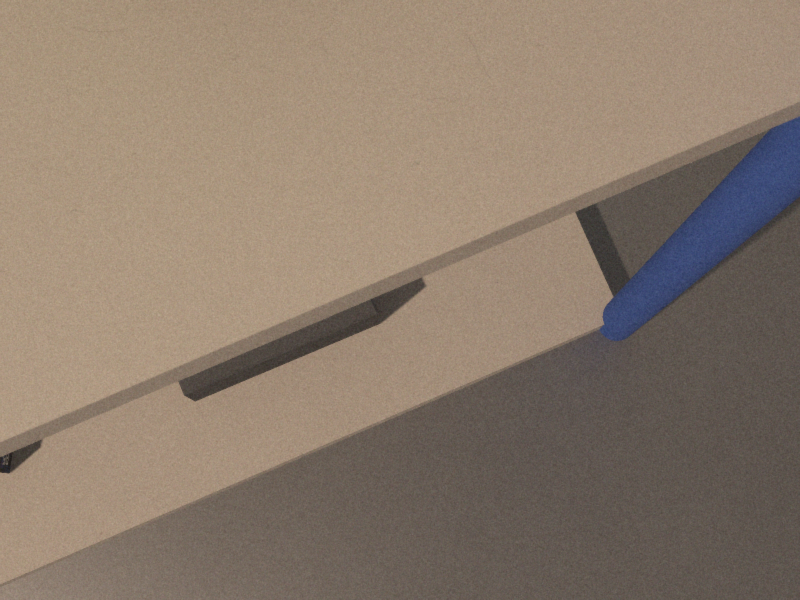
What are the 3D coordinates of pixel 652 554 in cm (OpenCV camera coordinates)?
(8.5, 8.6, 55.8)

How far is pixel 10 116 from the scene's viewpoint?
0.798 ft

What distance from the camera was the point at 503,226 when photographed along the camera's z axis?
0.241m

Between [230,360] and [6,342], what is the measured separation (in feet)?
0.930

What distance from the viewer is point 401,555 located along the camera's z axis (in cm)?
55.8

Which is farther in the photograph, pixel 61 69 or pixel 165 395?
pixel 165 395

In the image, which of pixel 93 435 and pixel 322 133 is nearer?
pixel 322 133

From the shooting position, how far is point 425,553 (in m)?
0.558

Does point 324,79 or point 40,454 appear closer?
point 324,79

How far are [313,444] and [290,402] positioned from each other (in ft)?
0.052

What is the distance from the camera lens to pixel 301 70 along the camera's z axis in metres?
0.244

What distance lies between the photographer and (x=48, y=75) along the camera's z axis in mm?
244

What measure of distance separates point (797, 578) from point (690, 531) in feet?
0.127

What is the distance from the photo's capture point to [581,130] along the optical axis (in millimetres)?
243

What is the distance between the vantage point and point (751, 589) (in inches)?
21.89

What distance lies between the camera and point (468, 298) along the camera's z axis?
0.554m

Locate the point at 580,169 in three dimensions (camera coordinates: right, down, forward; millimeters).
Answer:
(26, -19, 242)

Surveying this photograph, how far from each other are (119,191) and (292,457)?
31.3 cm

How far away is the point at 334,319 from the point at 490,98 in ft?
0.933

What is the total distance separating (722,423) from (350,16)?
1.146ft

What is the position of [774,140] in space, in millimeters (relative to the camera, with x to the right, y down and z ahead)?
(66, -28, 294)
